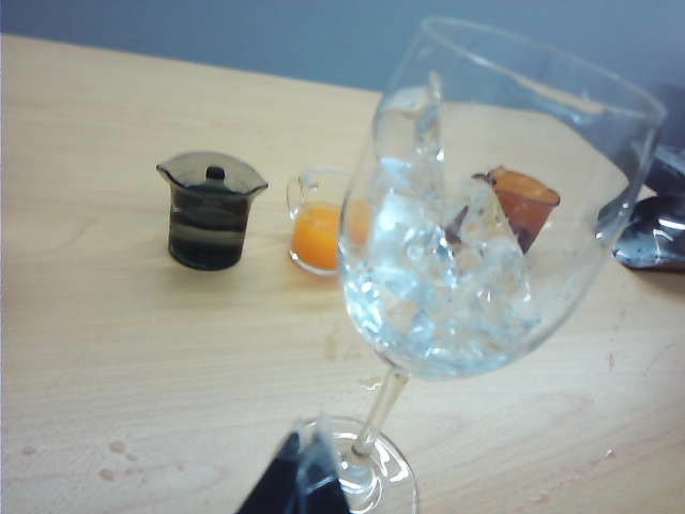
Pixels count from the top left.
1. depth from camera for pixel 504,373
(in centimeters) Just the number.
32.8
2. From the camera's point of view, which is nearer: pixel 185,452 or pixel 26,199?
pixel 185,452
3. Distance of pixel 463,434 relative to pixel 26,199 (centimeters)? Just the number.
32.7
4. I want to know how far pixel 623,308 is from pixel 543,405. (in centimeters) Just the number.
17.9
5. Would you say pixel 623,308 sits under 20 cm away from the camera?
nope
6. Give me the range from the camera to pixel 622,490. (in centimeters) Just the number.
27.6
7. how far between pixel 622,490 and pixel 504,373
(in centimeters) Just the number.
9.1
